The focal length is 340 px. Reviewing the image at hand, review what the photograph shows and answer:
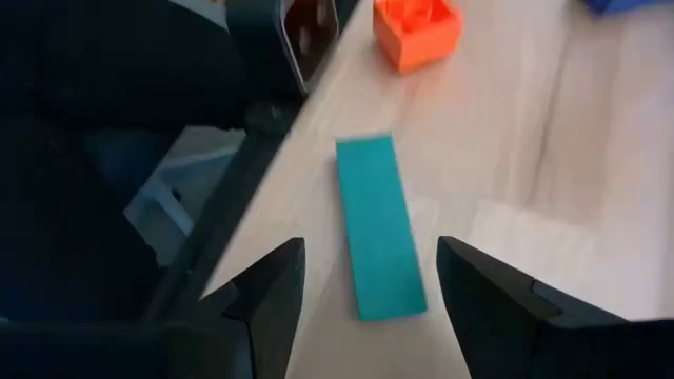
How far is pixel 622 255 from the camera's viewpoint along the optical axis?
13.1 cm

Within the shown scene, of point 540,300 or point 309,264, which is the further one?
point 309,264

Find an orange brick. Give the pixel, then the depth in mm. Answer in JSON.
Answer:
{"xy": [418, 30], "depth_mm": 159}

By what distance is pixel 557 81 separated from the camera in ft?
0.547

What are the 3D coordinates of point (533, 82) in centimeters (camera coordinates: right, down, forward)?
(9.5, -5.3, 16.7)

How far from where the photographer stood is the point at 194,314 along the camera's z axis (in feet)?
0.200

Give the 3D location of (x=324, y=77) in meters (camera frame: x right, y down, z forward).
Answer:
(-0.008, -0.059, 0.178)

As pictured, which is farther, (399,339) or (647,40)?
(647,40)

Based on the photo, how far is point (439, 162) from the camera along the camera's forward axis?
153 millimetres

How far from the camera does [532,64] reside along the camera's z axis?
17.2 centimetres

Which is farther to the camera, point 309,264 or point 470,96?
point 470,96

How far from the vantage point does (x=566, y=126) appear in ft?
0.512

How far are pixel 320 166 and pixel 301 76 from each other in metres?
0.042

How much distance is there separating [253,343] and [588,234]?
0.446 feet

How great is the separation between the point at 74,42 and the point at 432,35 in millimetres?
249

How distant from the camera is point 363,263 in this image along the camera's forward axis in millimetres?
125

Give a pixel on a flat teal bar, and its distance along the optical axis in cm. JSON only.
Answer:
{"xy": [380, 225], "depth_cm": 12.9}

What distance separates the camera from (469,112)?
163mm
